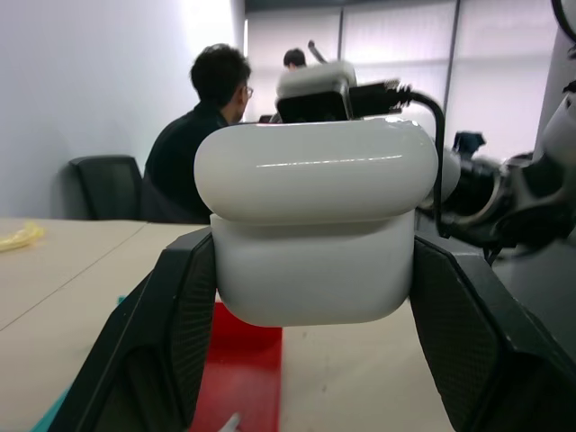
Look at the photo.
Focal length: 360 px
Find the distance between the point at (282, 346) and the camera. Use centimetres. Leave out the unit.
32.5
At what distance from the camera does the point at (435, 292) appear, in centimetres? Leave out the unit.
7.9
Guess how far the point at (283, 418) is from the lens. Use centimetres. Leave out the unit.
24.4
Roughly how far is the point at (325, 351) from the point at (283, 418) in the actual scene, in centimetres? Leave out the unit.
8.9
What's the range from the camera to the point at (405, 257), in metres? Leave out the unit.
0.086
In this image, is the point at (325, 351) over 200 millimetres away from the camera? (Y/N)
Y
